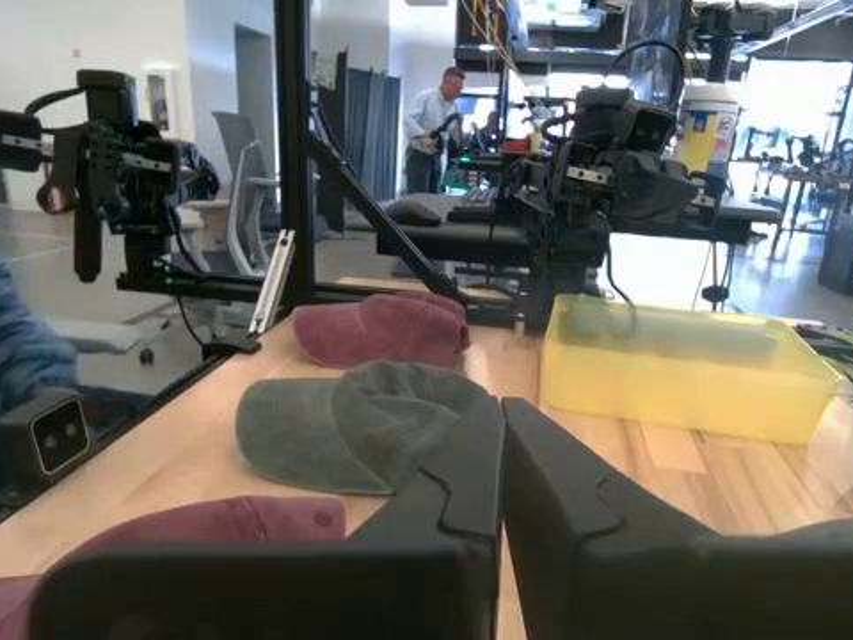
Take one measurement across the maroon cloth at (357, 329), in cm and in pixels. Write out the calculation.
Actual size: about 19.1 cm
Endpoints: (295, 331), (468, 328)
Apparent size = sqrt((468 - 295)^2 + (331 - 328)^2) = 173 px
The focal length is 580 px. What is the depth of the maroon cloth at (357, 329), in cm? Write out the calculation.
Distance from the camera = focal length * actual size / apparent size = 580 * 19.1 / 173 = 64.0 cm
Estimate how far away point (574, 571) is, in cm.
6.4
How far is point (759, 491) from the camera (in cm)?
43.2
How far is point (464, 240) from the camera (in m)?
1.048
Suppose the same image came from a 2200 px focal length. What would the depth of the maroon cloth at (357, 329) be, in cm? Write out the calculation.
Distance from the camera = focal length * actual size / apparent size = 2200 * 19.1 / 173 = 242.9 cm
